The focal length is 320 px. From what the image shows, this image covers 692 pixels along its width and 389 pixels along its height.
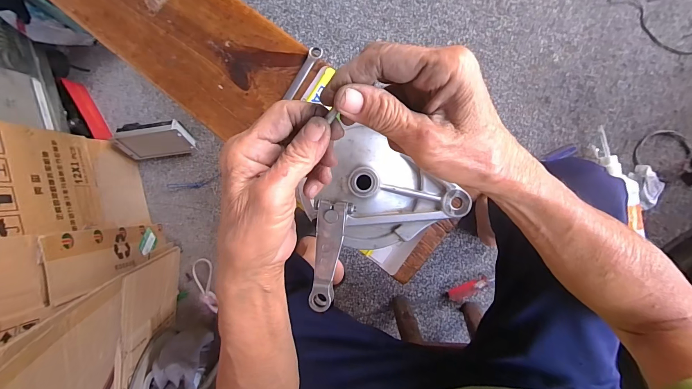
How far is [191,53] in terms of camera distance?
1.321ft

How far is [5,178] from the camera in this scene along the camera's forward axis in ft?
1.88

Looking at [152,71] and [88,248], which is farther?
[88,248]

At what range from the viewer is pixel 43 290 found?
470mm

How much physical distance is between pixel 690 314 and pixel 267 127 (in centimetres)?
34.2

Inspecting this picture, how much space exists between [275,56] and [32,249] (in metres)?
0.45

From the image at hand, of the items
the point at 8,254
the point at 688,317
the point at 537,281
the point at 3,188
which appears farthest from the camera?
the point at 3,188

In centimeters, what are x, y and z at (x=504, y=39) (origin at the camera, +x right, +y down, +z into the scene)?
(35.5, -34.8, 72.5)

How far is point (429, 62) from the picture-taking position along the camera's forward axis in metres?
0.18

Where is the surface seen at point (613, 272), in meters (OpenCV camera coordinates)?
(0.198, 0.058, 0.240)

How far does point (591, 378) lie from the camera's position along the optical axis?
36.2cm

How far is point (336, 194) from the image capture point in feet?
1.08

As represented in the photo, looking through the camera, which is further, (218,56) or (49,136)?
(49,136)

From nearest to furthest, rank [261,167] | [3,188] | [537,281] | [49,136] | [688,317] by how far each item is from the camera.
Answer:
[261,167] → [688,317] → [537,281] → [3,188] → [49,136]

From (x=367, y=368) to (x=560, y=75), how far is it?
2.376 ft

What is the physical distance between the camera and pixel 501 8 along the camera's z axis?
72.5 centimetres

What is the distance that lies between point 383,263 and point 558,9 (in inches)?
28.72

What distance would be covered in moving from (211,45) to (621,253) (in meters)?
0.46

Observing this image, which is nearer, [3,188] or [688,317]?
[688,317]

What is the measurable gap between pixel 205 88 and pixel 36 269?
0.37 m

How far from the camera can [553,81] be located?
2.346 ft

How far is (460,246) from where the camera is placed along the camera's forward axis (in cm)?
75.9

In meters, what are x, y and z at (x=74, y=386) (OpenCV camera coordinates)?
(-0.404, 0.286, 0.481)
